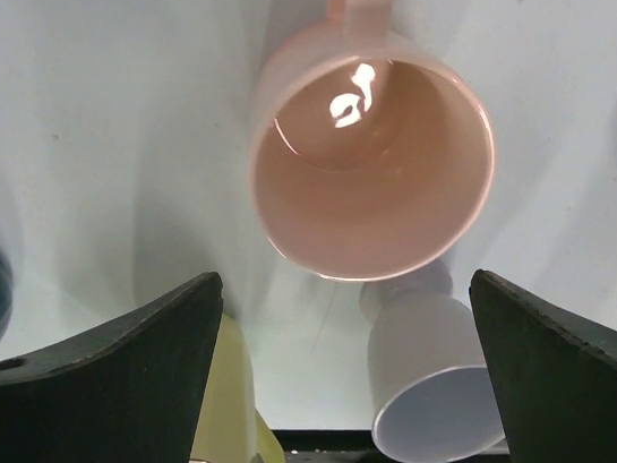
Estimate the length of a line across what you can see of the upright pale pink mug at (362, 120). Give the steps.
Physical size ≈ 7.3 cm
Edges: (249, 184), (451, 70)
Size in the image = √((451 − 249)² + (184 − 70)²) = 232 px
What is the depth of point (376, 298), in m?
0.289
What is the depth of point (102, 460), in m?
0.078
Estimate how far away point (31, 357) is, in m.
0.082
